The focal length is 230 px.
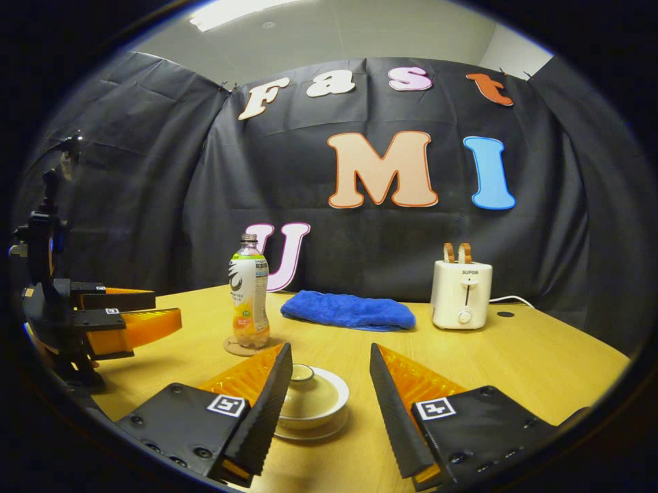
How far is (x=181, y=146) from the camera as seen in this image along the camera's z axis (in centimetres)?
81.6

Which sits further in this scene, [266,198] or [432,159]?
[266,198]

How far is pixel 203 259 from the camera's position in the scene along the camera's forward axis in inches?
37.44

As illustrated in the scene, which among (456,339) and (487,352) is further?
(456,339)

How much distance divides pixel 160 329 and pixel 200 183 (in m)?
0.993

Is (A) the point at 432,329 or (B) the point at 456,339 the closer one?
(B) the point at 456,339

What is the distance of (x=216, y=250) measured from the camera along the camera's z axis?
3.065ft

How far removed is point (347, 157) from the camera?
29.24 inches

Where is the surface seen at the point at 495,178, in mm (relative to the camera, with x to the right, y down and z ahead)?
(557, -268, 548)

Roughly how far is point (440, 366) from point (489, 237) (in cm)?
52.2

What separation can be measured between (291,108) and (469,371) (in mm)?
1213

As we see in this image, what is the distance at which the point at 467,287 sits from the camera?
0.384 metres

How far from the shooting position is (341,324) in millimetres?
472

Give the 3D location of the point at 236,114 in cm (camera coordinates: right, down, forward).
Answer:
(-53.9, -86.1, 96.4)

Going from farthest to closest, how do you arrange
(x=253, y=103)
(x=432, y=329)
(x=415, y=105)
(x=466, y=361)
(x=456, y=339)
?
1. (x=253, y=103)
2. (x=415, y=105)
3. (x=432, y=329)
4. (x=456, y=339)
5. (x=466, y=361)

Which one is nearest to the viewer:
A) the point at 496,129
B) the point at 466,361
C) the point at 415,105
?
the point at 466,361

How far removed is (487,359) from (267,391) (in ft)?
1.192

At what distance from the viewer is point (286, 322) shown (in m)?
0.488

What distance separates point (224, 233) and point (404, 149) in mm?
843

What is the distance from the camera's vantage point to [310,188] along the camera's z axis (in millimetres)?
795

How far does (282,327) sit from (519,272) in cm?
73.9

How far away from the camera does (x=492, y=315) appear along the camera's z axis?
0.461 metres

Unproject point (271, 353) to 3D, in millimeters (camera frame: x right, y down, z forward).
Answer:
(-40, 83, 130)
